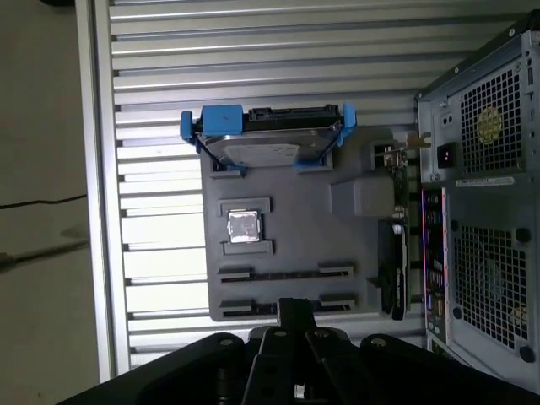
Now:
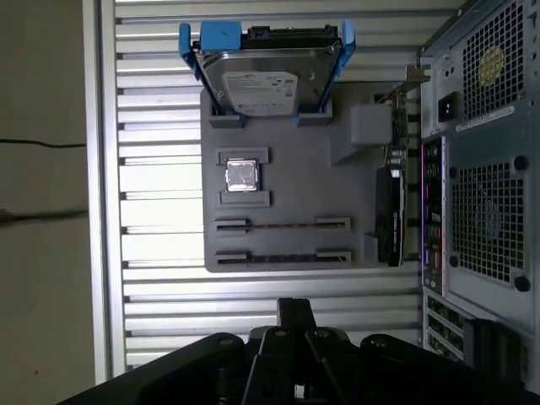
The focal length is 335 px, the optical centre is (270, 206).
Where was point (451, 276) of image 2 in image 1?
[455, 327]
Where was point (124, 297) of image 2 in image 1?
[130, 348]
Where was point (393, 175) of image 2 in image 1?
[395, 230]
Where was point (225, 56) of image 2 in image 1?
[227, 137]
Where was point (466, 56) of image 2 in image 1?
[463, 109]
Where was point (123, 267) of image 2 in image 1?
[128, 318]
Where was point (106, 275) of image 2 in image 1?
[111, 327]
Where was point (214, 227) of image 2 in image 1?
[218, 279]
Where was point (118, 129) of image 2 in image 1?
[119, 181]
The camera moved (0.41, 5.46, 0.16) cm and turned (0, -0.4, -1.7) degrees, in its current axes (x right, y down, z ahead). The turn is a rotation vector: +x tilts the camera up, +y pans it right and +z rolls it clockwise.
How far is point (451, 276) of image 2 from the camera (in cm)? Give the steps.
Match in image 1: (455, 327)
Lens distortion: small
With the camera's turn undone = (455, 327) rotated by (0, 0.4, 1.7) degrees = (454, 333)
Disparity in y = 333 - 276 = 57 px
Pixels from centre = 333 - 206 = 127 px
Depth = (focal length · move down - pixels from centre · move ahead) / disparity = (335 · 5.46 - 127 · 0.16) / 57 = (1829.1 - 20.32) / 57 = 1808.78 / 57 = 31.7 cm
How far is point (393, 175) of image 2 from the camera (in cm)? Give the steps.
Match in image 1: (395, 230)
Lens distortion: small
With the camera's turn undone = (395, 230) rotated by (0, 0.4, 1.7) degrees = (397, 234)
Disparity in y = 234 - 175 = 59 px
Pixels from centre = 234 - 206 = 28 px
Depth = (focal length · move down - pixels from centre · move ahead) / disparity = (335 · 5.46 - 28 · 0.16) / 59 = (1829.1 - 4.48) / 59 = 1824.62 / 59 = 30.9 cm
